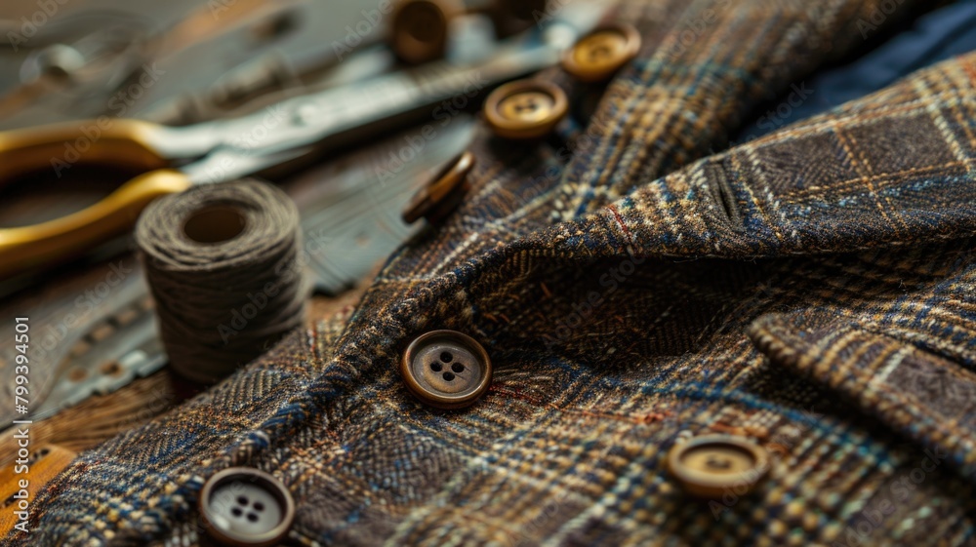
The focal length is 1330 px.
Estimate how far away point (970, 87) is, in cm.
31.5
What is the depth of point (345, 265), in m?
0.37
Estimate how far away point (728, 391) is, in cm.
27.5
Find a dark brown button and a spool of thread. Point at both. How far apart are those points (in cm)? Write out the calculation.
Dark brown button: at (717, 465), depth ≈ 25.5 cm
Spool of thread: at (222, 273), depth ≈ 32.5 cm
Offset in the image plane ≈ 11.6 cm
Depth offset = 32.5 - 25.5 = 7.0 cm
Distance = √(offset in the image plane² + depth offset²) = √(11.6² + 7.0²) = 13.5 cm
